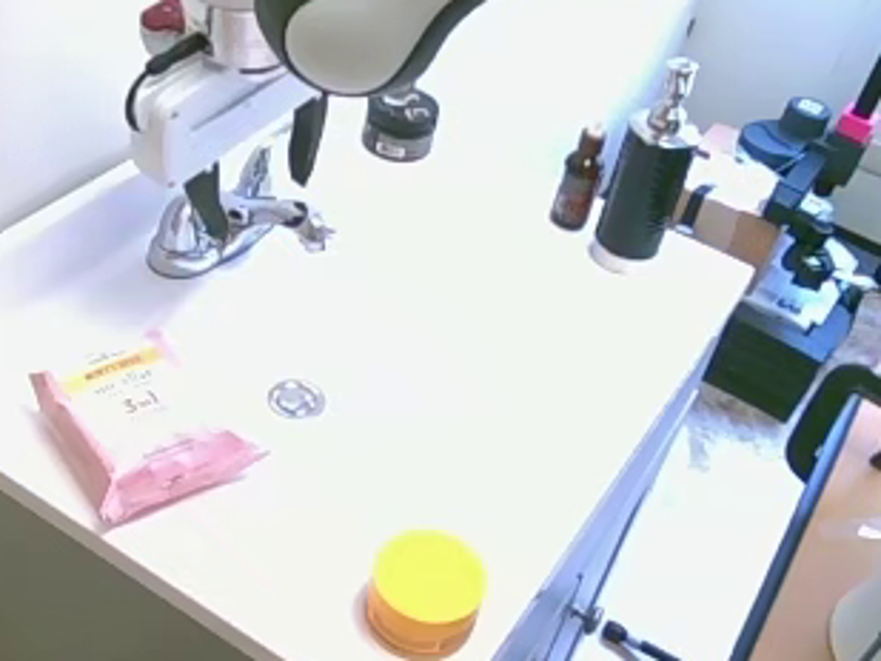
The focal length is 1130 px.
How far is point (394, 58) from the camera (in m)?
0.599
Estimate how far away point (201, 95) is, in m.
0.737
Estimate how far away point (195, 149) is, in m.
0.769
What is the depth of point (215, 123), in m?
0.768
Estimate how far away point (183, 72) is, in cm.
73.2
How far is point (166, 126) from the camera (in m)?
0.732
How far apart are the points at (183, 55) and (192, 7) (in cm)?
3.1
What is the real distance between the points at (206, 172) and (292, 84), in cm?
8.8
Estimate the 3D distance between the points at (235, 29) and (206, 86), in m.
0.047
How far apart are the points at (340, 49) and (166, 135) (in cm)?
18.6
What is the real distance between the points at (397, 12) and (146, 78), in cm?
20.3
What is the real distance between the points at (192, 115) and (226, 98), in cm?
3.0
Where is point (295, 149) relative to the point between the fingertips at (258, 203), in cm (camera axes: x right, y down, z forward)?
3.0, -4.1, -1.1
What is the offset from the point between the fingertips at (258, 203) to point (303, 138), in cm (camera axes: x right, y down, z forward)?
3.8, -4.6, -3.1
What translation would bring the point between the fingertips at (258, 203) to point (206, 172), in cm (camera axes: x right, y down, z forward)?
-2.8, -0.8, -9.5
